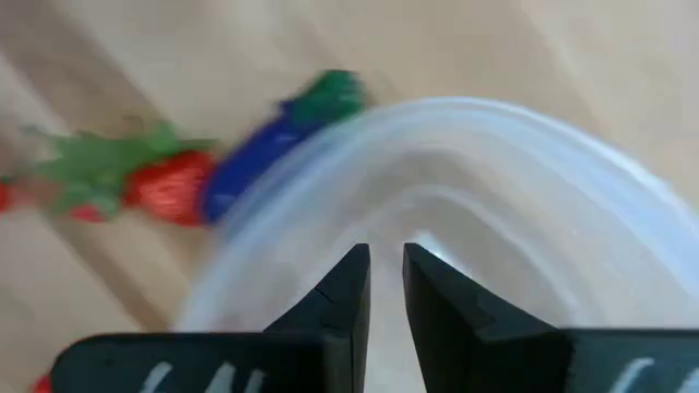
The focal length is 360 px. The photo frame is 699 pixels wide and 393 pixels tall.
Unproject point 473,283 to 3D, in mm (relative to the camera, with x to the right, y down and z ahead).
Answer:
(25, 19, 77)

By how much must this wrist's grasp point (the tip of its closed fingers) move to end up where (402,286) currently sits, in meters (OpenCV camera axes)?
(0.009, 0.019, 0.041)

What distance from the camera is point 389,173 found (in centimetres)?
13.9

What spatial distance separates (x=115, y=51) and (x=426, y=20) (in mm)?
129

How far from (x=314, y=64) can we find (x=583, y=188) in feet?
0.370

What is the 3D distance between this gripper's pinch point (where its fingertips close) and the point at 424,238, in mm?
38

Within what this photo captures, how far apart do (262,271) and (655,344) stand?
0.143 metres

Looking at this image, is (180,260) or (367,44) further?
(180,260)

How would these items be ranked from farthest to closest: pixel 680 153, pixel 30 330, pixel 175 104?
pixel 30 330
pixel 175 104
pixel 680 153

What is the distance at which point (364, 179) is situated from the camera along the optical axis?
0.140m

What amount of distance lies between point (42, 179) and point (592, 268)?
9.73 inches

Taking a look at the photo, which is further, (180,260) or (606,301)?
(180,260)

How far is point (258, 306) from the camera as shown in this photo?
0.162 m

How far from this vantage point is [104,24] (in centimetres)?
14.6

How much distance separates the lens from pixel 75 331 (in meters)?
0.185

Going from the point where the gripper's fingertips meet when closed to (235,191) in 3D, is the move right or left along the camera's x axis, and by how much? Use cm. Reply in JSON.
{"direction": "left", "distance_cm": 5.7}

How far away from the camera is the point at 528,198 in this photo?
136 millimetres

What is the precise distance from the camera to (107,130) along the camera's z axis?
0.513ft

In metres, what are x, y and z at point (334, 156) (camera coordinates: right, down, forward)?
(-0.009, -0.016, 0.140)

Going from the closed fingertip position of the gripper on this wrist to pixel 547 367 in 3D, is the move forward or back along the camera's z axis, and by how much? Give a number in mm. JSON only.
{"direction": "back", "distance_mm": 72}

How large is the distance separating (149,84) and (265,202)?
0.234 ft

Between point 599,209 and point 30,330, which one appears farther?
point 30,330

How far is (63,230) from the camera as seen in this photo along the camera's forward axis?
0.564 feet

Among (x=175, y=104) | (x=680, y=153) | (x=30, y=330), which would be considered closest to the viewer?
(x=680, y=153)

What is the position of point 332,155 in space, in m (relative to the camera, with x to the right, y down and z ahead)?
(-0.010, -0.017, 0.140)

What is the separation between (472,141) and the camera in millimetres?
135

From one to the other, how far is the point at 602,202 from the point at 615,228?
0.039 feet
